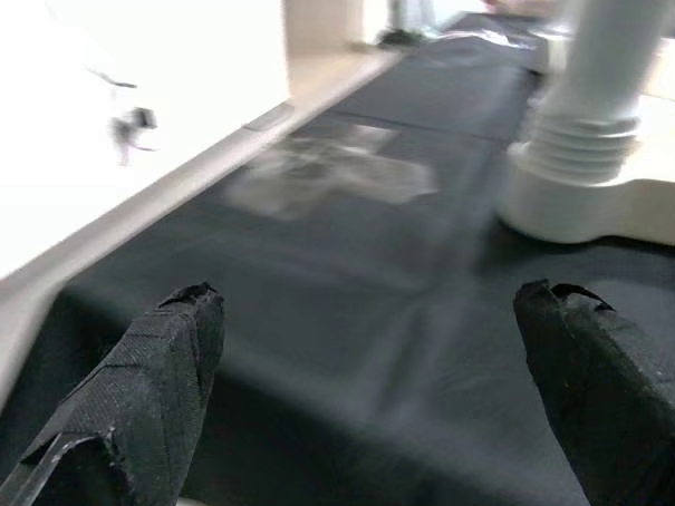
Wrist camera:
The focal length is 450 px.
what depth is the surface at (55,312) at
Use cm. Answer in a sentence.
Answer: It's about 19.0 centimeters away.
How far from the camera would you say the surface at (531,195) is in cm? Tell me briefly.
Answer: Somewhere near 20.0 centimeters.
How far from the camera would you say the surface at (304,120) is in cm? Answer in a sentence.
Answer: The camera is 34.4 centimeters from the surface at (304,120).
checking depth order, the surface at (411,210) or the surface at (629,200) nearer the camera? Answer in a sentence.
Answer: The nearer one is the surface at (629,200).
Between the surface at (305,152) and the surface at (606,77), what's closest to the camera? Answer in a sentence.
Answer: That's the surface at (606,77).
